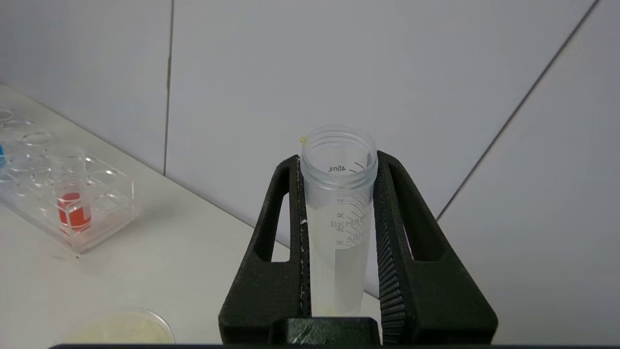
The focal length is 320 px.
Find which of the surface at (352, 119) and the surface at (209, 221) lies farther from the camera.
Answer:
The surface at (209, 221).
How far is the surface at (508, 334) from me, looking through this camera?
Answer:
409 millimeters.
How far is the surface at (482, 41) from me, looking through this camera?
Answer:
280 millimeters.
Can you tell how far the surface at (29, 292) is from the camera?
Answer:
318 millimeters.
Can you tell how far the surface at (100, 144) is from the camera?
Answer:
531 millimeters.
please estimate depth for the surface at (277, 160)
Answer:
425 millimeters.
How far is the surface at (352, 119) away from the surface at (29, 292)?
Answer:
382 millimeters.
